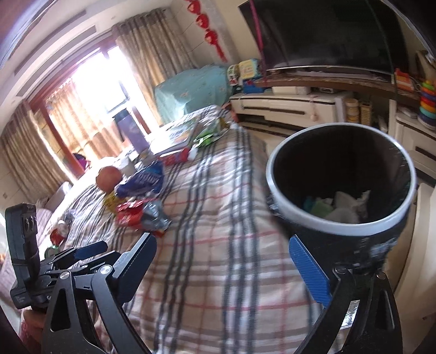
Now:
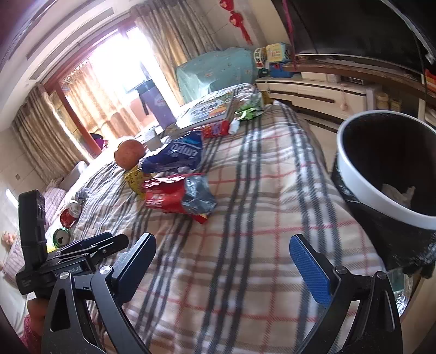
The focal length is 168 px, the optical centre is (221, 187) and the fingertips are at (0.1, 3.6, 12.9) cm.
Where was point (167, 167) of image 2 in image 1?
[136, 192]
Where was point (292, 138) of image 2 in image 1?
[236, 162]
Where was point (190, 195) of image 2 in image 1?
[153, 215]
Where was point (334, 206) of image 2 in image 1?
[256, 220]
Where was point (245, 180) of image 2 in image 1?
[194, 202]
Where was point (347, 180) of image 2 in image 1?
[274, 197]
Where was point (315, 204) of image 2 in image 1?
[241, 219]
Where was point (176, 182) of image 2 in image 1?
[137, 207]
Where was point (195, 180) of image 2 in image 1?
[156, 203]
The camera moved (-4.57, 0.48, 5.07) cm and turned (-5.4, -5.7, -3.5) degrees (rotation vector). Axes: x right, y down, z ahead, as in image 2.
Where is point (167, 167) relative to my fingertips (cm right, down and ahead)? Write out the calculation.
Match in image 1: (136, 192)
Lens distortion: too large to triangulate
Estimated depth ≈ 24.4 cm
Right of the camera ≈ -8.2 cm
Down from the camera ≈ -3.1 cm
Offset = (right, down, depth) - fingertips = (-8.2, -3.1, 24.4) - (0.1, 3.6, 12.9) = (-8.3, -6.7, 11.5) cm
Would the fingertips close on that exact spot? no
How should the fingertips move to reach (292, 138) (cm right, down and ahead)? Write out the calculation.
Match in image 1: (236, 162)
Lens distortion: too large to triangulate
Estimated depth ≈ 21.2 cm
Right of the camera ≈ 9.9 cm
Down from the camera ≈ -6.8 cm
Offset = (right, down, depth) - fingertips = (9.9, -6.8, 21.2) - (0.1, 3.6, 12.9) = (9.8, -10.4, 8.3) cm
Would the fingertips close on that exact spot? no
